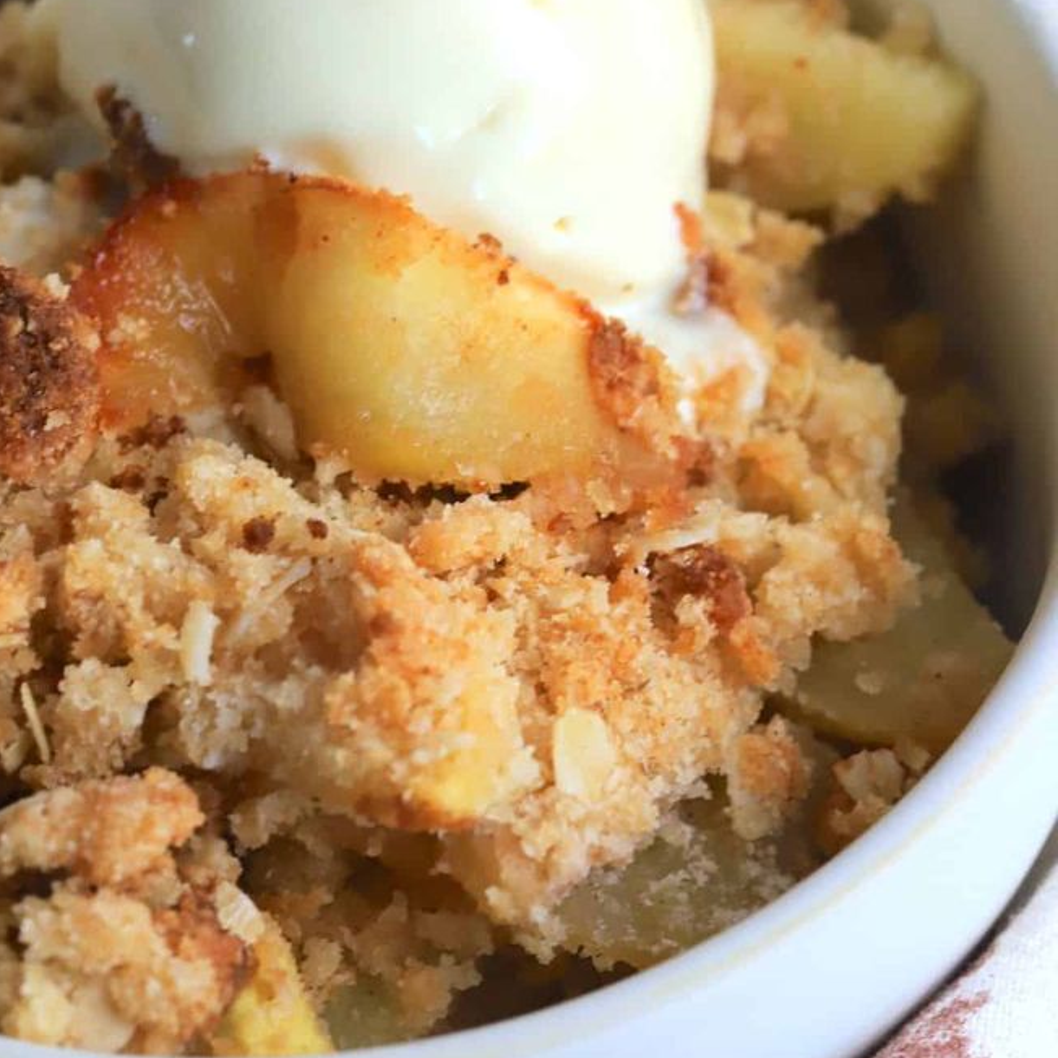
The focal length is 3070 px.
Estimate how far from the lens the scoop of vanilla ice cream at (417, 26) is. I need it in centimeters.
around 24.8 cm
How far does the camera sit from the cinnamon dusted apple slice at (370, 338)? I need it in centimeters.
around 23.5 cm
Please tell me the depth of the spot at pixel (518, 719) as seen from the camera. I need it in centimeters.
around 21.8 cm
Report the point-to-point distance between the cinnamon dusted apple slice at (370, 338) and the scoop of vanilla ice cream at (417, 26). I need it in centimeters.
around 2.8 cm
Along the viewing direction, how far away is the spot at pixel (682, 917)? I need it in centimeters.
around 21.9 cm
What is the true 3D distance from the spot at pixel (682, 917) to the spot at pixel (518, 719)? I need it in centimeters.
around 1.8 cm
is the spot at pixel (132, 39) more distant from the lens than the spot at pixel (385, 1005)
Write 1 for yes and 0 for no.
1
